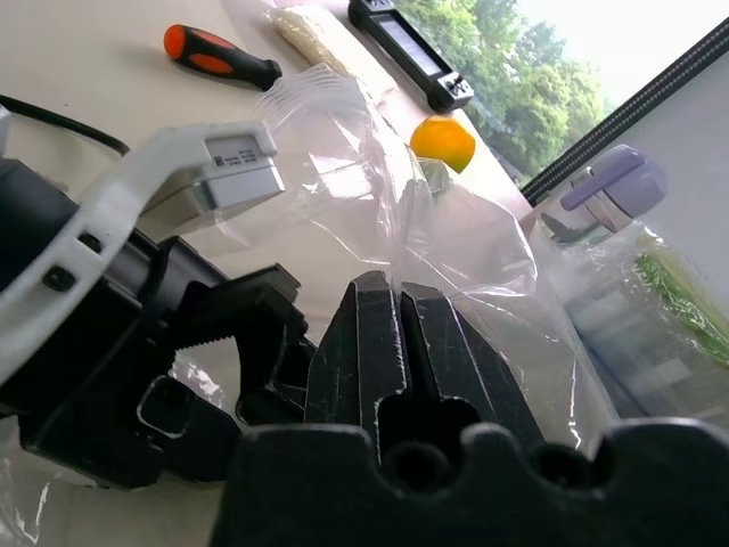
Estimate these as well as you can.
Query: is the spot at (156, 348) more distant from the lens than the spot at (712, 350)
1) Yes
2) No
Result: 2
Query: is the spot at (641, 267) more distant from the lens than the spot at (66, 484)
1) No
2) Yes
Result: 2
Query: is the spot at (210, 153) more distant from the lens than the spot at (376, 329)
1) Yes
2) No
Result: 1
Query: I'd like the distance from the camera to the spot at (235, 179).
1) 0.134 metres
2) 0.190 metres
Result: 1
